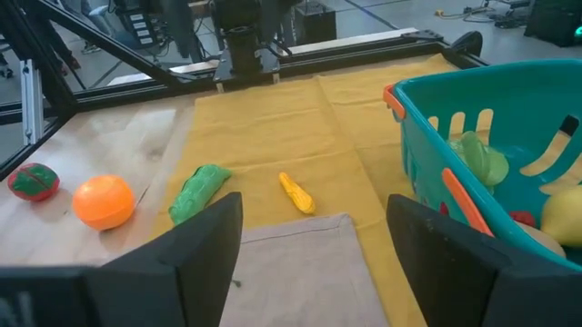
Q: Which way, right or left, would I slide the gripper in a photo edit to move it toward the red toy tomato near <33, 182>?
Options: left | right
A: left
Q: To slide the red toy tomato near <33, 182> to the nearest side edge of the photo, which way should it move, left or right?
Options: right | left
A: left
